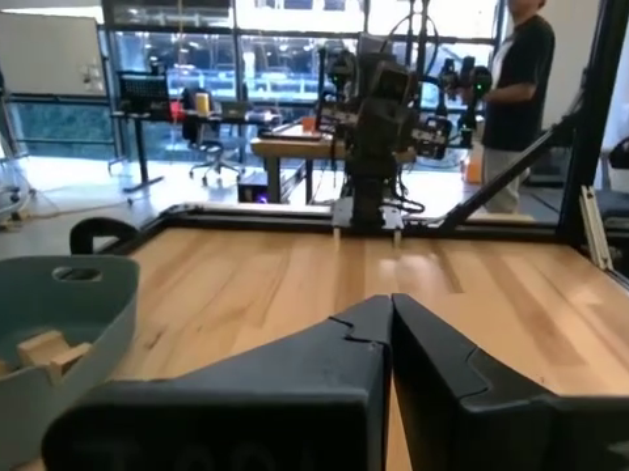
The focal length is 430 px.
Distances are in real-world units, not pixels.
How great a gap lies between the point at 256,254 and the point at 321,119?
0.758 feet

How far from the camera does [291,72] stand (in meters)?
4.322

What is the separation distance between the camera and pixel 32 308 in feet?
1.482

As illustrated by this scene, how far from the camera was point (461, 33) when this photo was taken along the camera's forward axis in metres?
4.062

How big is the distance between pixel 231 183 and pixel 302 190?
62.45 inches

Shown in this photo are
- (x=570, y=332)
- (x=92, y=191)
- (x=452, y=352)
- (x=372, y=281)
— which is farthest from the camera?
(x=92, y=191)

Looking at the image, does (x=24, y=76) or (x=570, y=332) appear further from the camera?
(x=24, y=76)

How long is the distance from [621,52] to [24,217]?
4099 millimetres

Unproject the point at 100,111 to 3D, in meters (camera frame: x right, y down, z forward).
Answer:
(-2.278, -1.324, 4.728)

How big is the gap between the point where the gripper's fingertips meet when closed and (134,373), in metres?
0.350

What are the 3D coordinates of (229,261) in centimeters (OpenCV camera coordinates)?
(-12.4, 3.8, 64.7)

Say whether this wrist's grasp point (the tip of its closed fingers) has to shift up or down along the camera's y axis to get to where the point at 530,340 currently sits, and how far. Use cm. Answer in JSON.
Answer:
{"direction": "down", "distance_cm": 9.3}

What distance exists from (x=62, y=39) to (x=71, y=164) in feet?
4.133

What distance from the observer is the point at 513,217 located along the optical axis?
810 mm

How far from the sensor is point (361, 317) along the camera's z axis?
8.9 centimetres

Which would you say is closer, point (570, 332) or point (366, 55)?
point (570, 332)

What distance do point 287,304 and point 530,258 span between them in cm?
40.9

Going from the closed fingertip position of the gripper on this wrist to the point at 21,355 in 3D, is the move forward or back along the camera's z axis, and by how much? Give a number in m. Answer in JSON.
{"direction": "forward", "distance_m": 0.271}

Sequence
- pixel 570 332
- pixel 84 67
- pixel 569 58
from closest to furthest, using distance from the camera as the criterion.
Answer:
pixel 570 332 < pixel 569 58 < pixel 84 67

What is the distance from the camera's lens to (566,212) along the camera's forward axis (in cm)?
71.5

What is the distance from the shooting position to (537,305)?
510mm

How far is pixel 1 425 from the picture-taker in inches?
10.77

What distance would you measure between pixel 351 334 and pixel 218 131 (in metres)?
4.798

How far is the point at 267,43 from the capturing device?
4257mm

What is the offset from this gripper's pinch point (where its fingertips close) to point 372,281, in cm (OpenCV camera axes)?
(6.2, 4.3, 46.9)

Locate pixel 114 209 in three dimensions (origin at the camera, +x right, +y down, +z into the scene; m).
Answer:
(-1.675, -0.214, 3.720)
